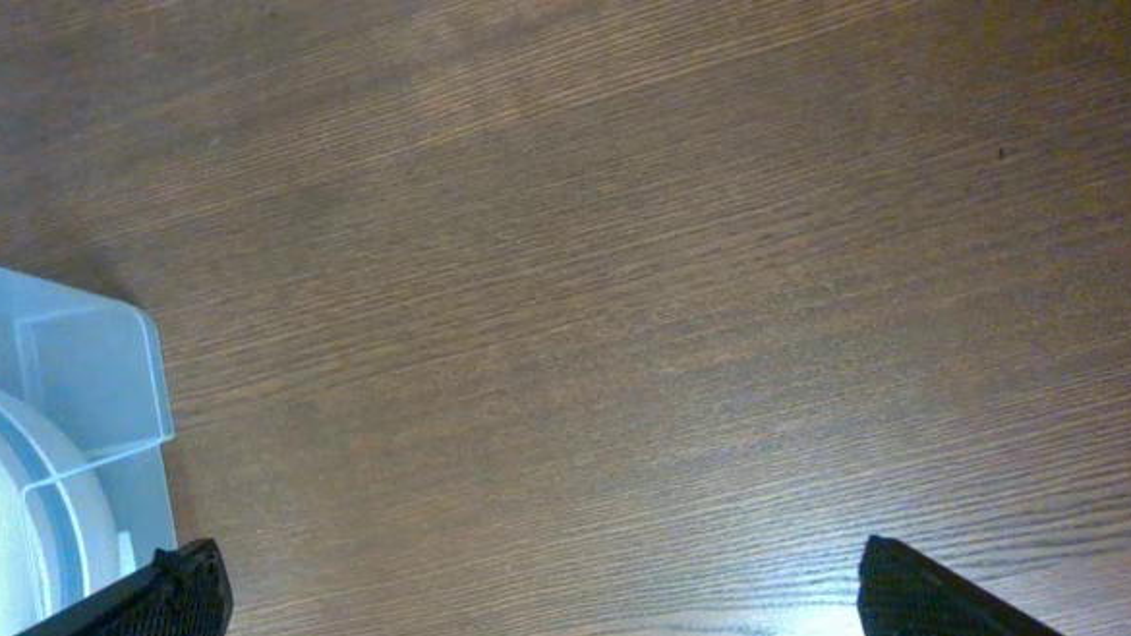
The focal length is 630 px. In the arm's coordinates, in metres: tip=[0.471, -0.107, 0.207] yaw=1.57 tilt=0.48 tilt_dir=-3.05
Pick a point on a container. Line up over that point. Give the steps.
Container: at (4, 374)
Where the gripper would land: (553, 438)
Offset right in the picture ≈ -0.285 m
Offset up in the picture ≈ 0.030 m
Picture right, in the arm's axes = (cos(yaw), sin(yaw)) = (cos(1.57), sin(1.57)) = (0.001, 1.000)
Picture up, in the arm's axes = (-sin(yaw), cos(yaw)) = (-1.000, 0.001)
Move = offset right × picture right + offset up × picture up = -0.285 × (0.001, 1.000) + 0.030 × (-1.000, 0.001) = (-0.030, -0.285) m
Target = tip + move = (0.471, -0.107) + (-0.030, -0.285) = (0.441, -0.392) m
Length of the move = √((-0.030)² + (-0.285)²) = 0.287 m
Already lined up (within 0.02 m)? 0.287 ≥ 0.02, so no
